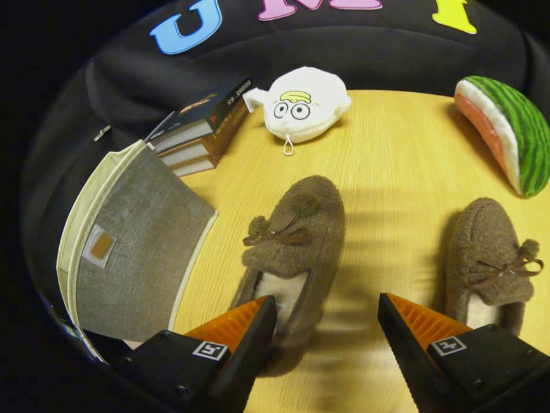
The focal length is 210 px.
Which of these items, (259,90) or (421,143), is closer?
(421,143)

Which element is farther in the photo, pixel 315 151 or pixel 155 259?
pixel 315 151

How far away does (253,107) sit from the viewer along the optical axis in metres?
0.38

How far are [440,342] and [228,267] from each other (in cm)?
25.7

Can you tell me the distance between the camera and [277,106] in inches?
12.42

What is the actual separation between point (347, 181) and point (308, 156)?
94 millimetres

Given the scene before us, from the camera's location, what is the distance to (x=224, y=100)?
0.36 meters

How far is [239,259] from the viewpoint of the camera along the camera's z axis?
0.27 metres

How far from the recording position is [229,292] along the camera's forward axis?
24.5cm

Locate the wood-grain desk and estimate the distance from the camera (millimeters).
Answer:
[399,169], 254 millimeters

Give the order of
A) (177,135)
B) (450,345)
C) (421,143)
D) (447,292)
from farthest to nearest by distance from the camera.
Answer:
(177,135), (421,143), (447,292), (450,345)

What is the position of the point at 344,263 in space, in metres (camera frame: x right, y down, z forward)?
(0.074, 0.071, 0.211)

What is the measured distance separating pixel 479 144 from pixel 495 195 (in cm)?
13.7

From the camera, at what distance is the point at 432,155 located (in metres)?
0.24

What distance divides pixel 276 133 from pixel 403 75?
0.51 m

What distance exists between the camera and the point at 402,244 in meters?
0.19

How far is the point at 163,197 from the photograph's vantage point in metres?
0.24

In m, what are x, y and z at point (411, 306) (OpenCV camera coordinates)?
(0.081, 0.073, 0.095)
